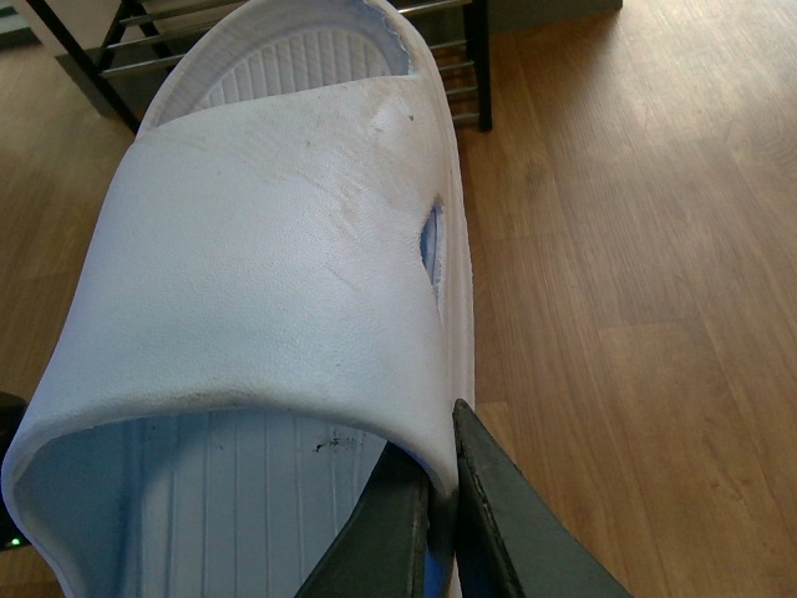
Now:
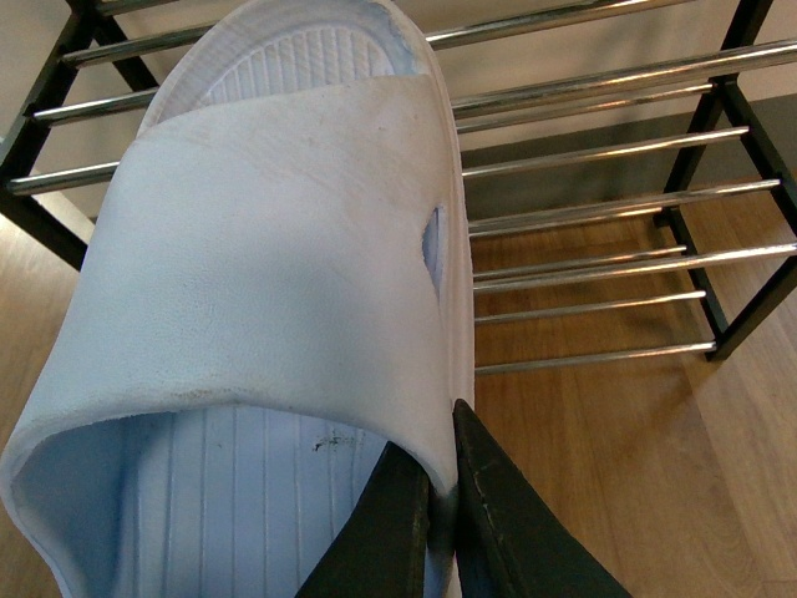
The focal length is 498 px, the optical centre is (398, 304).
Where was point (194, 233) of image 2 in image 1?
moved
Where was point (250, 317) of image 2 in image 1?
moved
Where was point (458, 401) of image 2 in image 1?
on the gripper
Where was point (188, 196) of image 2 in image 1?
moved
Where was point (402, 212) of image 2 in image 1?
moved
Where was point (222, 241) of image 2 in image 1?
moved
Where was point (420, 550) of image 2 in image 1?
on the gripper
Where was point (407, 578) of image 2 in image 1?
on the gripper
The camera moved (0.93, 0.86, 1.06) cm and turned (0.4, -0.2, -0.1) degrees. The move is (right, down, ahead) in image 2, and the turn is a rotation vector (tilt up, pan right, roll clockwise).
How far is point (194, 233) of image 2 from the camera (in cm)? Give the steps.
Match in image 1: it moved, so can't triangulate
Depth by eye ≈ 8.5 cm
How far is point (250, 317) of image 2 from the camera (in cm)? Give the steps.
Match in image 1: it moved, so can't triangulate
Depth by eye ≈ 7.4 cm
